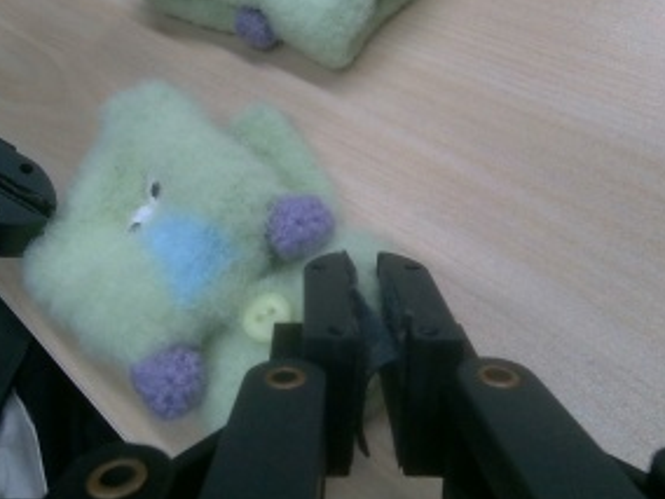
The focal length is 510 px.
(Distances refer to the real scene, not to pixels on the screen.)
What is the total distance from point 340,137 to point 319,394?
10.4 cm

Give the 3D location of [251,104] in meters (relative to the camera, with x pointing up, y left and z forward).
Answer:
(0.048, 0.027, 0.169)

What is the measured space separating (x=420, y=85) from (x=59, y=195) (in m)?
0.123

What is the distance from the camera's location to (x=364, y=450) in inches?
4.02

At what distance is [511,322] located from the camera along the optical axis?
0.390 feet

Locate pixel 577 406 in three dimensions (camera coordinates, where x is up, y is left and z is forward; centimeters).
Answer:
(-3.3, -5.1, 10.8)

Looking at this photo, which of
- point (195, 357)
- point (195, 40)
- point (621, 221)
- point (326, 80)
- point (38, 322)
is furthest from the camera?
point (195, 40)

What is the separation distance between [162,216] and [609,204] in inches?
4.31

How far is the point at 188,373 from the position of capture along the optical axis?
0.304 feet

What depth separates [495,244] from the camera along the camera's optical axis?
12.9 cm

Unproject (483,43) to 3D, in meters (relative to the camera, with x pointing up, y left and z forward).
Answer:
(0.064, -0.047, 0.161)

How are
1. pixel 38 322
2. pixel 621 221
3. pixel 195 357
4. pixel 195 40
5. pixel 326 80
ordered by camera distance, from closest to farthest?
1. pixel 195 357
2. pixel 621 221
3. pixel 38 322
4. pixel 326 80
5. pixel 195 40

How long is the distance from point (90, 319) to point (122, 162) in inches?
1.55

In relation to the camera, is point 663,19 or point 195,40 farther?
point 195,40

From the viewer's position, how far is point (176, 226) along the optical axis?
12.0 centimetres

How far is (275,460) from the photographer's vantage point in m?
0.054

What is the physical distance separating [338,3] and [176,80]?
0.214ft

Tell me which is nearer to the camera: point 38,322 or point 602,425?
point 602,425

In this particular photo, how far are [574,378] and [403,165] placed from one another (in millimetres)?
70

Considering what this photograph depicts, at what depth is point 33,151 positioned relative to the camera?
181 millimetres

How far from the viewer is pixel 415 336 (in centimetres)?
7.4

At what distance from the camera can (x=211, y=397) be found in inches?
3.69

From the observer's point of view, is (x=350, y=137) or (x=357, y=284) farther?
(x=350, y=137)
